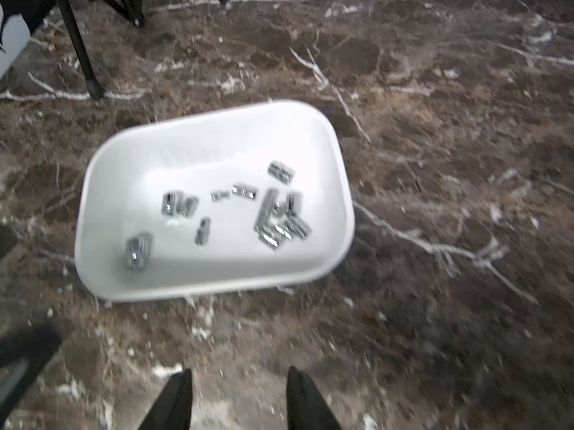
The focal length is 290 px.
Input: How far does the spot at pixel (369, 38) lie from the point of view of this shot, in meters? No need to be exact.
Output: ~0.41 m.
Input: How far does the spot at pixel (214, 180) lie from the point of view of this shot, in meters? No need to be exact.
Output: ~0.32 m.
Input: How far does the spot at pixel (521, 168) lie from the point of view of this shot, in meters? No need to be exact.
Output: ~0.33 m.
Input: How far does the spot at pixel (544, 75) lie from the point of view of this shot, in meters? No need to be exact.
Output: ~0.38 m.
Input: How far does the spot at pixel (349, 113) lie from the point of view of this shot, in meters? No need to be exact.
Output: ~0.36 m.
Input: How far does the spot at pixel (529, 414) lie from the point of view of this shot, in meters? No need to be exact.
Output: ~0.25 m.
